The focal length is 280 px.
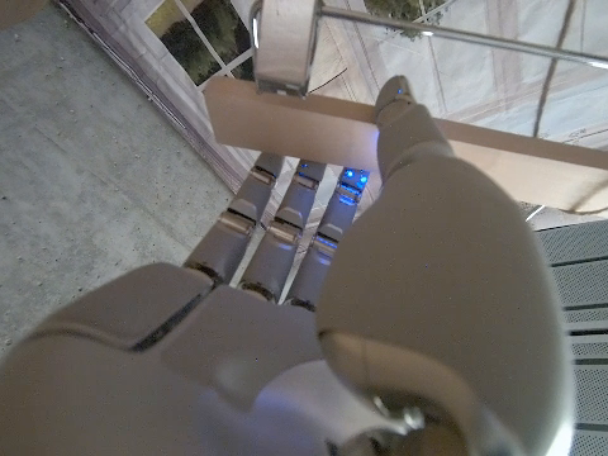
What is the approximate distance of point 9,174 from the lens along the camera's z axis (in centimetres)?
47.5

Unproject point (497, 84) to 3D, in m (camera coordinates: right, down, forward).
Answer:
(0.329, -0.225, 0.461)

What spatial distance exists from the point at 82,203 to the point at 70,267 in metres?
0.112

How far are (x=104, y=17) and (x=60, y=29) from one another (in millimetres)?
111

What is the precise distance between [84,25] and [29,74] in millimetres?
126

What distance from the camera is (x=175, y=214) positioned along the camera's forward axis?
70.4 cm

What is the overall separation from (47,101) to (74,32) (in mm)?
159

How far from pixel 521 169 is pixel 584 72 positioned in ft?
1.618

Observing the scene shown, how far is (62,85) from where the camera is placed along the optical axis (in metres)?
0.566

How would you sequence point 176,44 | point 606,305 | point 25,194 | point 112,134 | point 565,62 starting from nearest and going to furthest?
point 565,62, point 25,194, point 176,44, point 112,134, point 606,305

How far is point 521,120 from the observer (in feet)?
1.611

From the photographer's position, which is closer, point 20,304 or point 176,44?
point 20,304

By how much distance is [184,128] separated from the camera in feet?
2.266

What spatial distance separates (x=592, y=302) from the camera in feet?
3.342

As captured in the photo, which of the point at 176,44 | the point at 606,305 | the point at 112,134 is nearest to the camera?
the point at 176,44

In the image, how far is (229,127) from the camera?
0.139m

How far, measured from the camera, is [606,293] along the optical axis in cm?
100.6

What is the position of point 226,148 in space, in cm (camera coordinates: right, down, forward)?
(-18.6, -17.7, 70.7)

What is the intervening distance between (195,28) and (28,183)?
363mm

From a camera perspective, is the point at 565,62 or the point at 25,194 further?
the point at 25,194

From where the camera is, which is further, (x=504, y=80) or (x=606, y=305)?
(x=606, y=305)

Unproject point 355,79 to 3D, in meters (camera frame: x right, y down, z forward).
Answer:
(0.096, -0.250, 0.516)

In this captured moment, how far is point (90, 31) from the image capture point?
569mm
